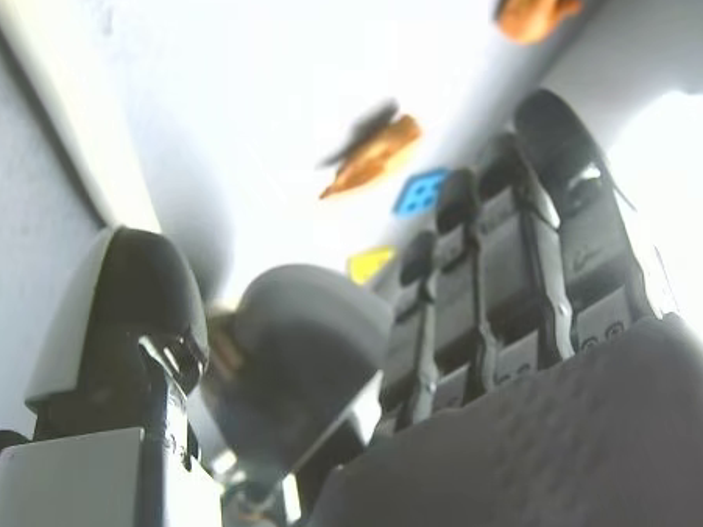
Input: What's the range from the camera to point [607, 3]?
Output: 36 centimeters.
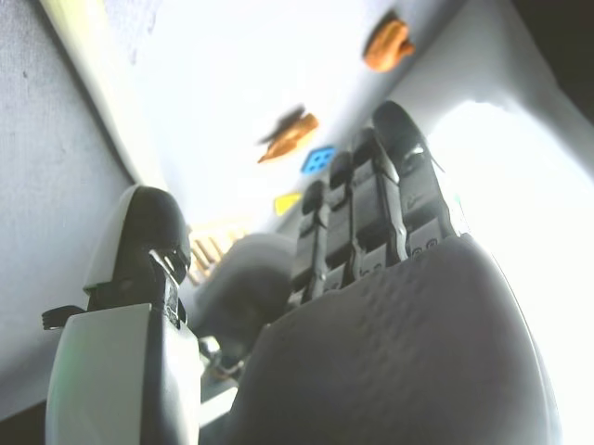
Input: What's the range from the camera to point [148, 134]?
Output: 22 centimeters.
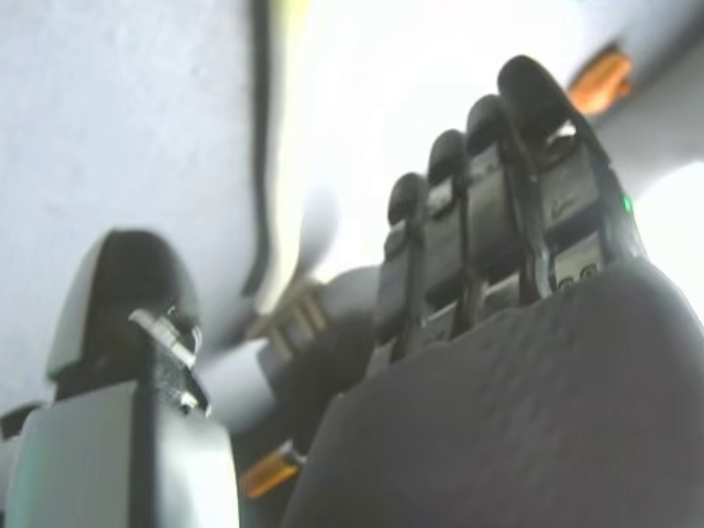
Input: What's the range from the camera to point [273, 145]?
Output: 26 centimeters.
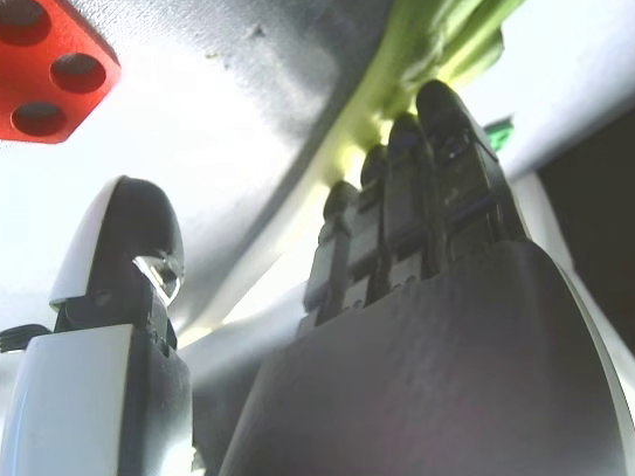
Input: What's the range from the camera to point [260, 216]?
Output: 23 centimeters.
